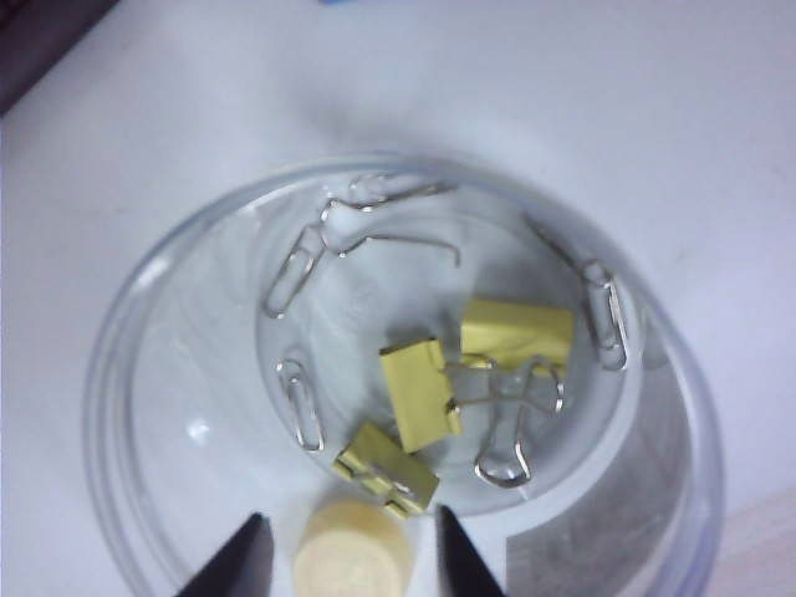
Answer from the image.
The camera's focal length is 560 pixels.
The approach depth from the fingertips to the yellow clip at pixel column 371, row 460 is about 4.3 cm.
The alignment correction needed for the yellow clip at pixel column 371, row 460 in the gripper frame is 0.1 cm to the left and 2.8 cm down.
